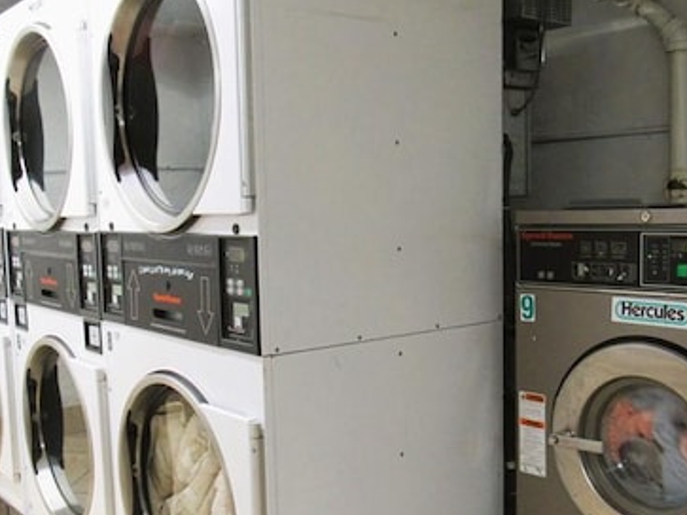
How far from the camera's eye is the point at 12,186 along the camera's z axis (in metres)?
3.01

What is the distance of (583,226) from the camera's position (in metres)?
1.94

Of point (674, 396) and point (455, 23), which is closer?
point (674, 396)

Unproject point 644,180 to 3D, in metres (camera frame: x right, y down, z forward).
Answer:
(0.98, -0.25, 2.73)

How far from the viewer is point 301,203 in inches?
73.2

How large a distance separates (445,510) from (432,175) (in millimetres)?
879

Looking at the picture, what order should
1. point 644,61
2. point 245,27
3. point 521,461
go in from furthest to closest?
point 644,61
point 521,461
point 245,27

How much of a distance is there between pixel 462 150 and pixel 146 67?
0.93 meters

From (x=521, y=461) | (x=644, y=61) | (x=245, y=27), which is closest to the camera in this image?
(x=245, y=27)

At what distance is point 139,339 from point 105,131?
0.59 metres

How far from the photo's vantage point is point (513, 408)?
230 cm

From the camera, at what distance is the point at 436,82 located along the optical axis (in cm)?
213

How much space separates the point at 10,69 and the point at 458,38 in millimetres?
1687

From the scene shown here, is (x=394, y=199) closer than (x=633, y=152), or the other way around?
(x=394, y=199)

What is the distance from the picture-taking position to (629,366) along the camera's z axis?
1854mm

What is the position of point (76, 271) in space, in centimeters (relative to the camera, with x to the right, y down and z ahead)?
(-84, 5, 259)

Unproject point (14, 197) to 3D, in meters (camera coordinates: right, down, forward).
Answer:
(-1.20, -0.22, 3.00)

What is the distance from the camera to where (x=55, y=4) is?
259 centimetres

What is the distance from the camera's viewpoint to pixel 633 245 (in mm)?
1850

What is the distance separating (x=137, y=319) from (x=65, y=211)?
0.54 metres

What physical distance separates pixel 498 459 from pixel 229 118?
120 cm

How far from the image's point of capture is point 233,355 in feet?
6.19
